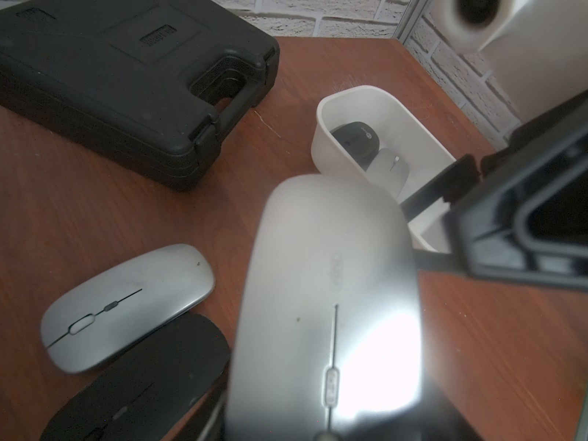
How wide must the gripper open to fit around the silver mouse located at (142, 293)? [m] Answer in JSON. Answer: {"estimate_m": 0.055}
